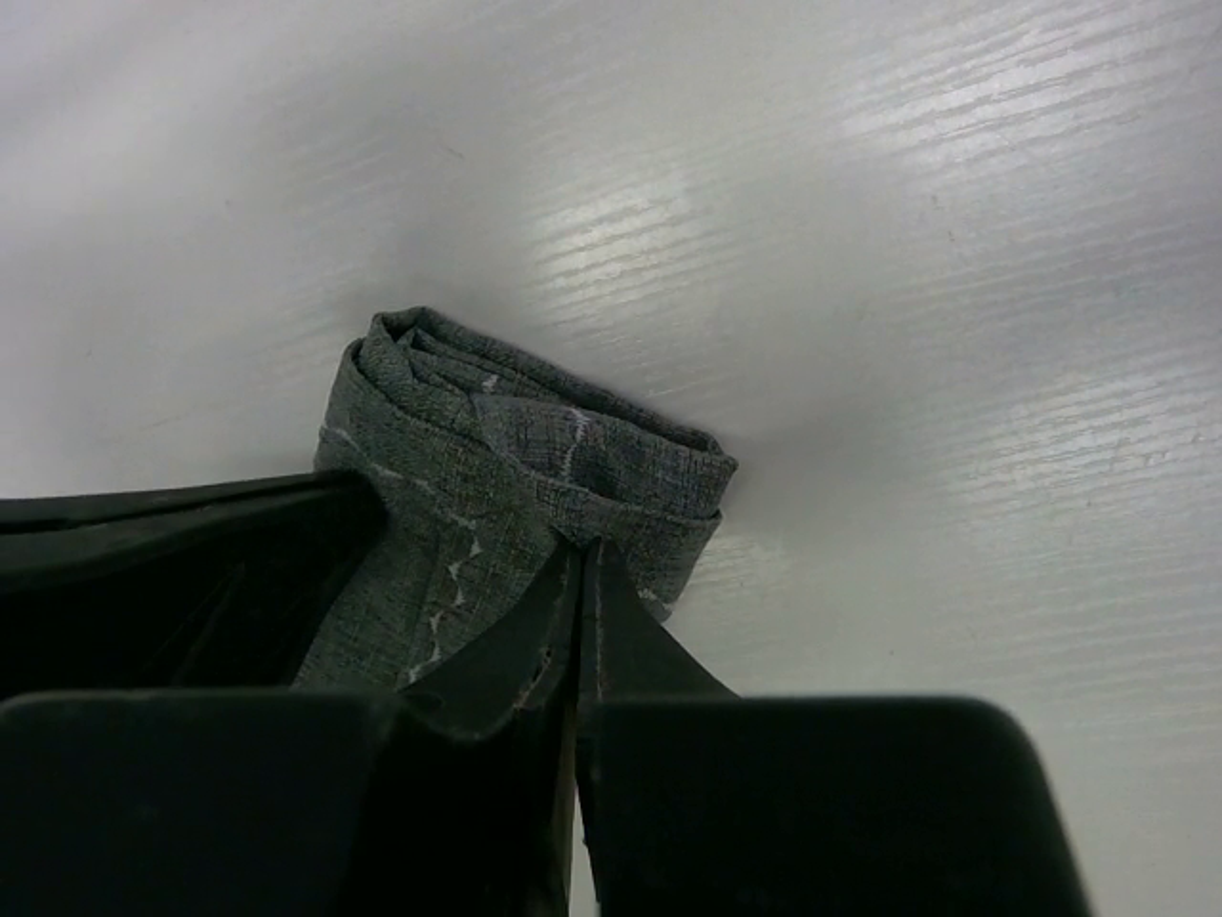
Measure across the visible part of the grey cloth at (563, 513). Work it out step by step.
Actual size ≈ 7.7 cm
Edge pixels: (383, 499), (716, 525)
Apparent size = √((716 − 383)² + (525 − 499)²) = 334 px
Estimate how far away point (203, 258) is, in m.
0.19
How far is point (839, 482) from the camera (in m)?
0.17
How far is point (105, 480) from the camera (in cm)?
22.4
